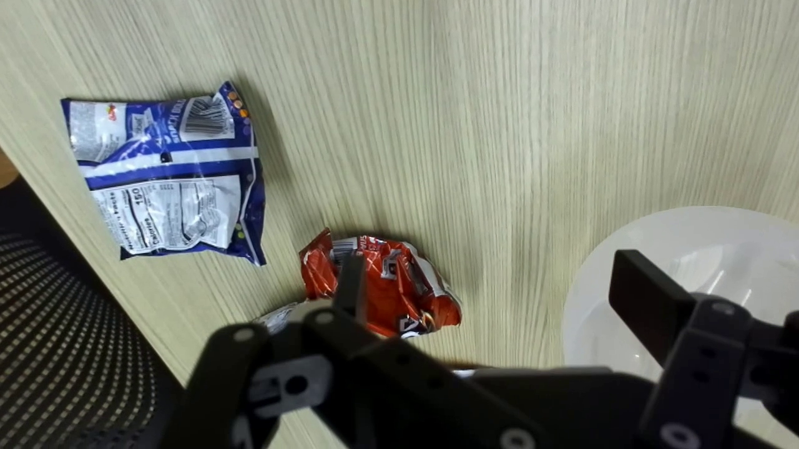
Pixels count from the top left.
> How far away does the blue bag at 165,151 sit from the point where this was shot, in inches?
The blue bag at 165,151 sits about 12.0 inches away.
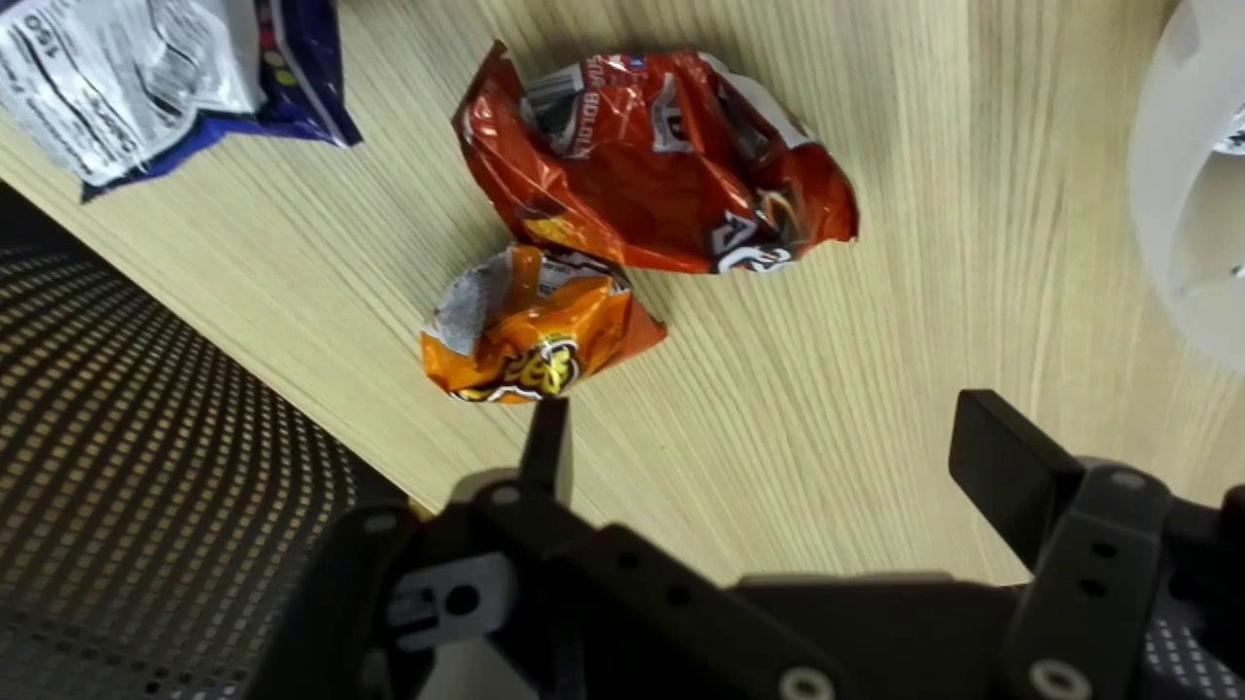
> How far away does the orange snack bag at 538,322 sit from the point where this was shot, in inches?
The orange snack bag at 538,322 sits about 10.4 inches away.
